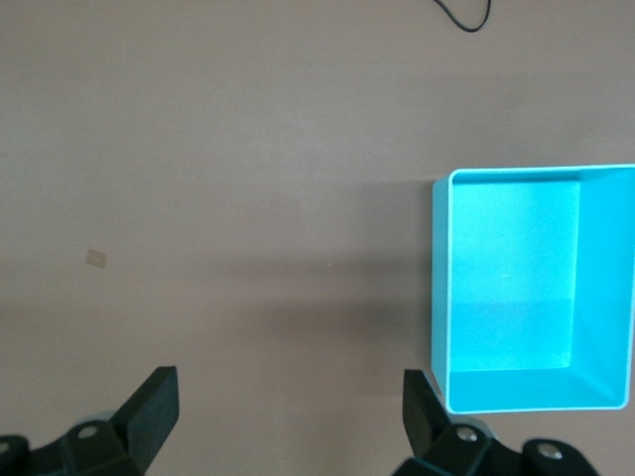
**Check whether the distance from the camera to the surface at [364, 433] exceeds 0.3 m.**
yes

**What distance is the surface at [493, 55] from the camera at?**
The estimated depth of the surface at [493, 55] from the camera is 0.548 m.

**Can you tell how far the surface at [137, 260] is from the camera?**
Along the camera's viewing axis, the surface at [137, 260] is 0.581 m out.

**How far is the surface at [267, 396] from where the picture was taken?**
The surface at [267, 396] has a depth from the camera of 0.608 m.

